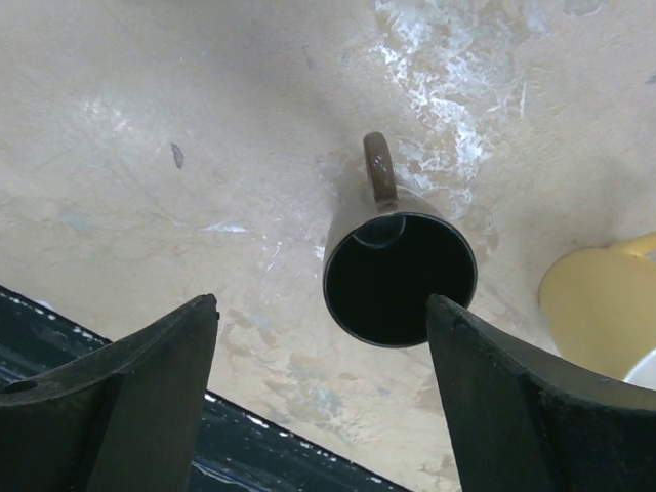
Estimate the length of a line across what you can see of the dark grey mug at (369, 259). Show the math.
Actual size ≈ 6.0 cm
Endpoints: (324, 296), (433, 208)
Apparent size = sqrt((433 - 324)^2 + (296 - 208)^2) = 140 px
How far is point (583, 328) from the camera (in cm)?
23.1
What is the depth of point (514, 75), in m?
0.239
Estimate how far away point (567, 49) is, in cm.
23.4
